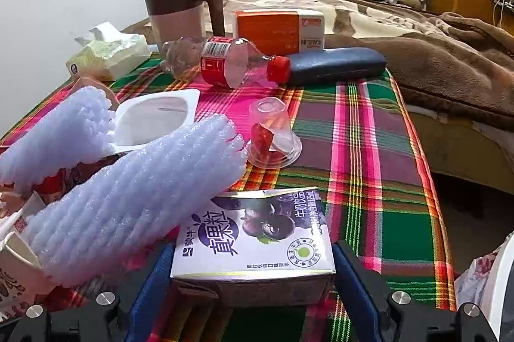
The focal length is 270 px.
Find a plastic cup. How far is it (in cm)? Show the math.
Location: (274, 147)
Opposite edges: (273, 168), (276, 97)
Size in the image = √((276 − 273)² + (168 − 97)²) = 71 px
Real size ≈ 5.2 cm
Distance from the camera = focal length × real size ÷ size in the image = 270 × 5.2 ÷ 71 = 19.8 cm
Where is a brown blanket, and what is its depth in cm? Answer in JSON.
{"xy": [450, 63], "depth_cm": 42.7}
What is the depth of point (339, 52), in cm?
29.9
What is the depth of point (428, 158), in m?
0.527
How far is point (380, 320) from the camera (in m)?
0.065
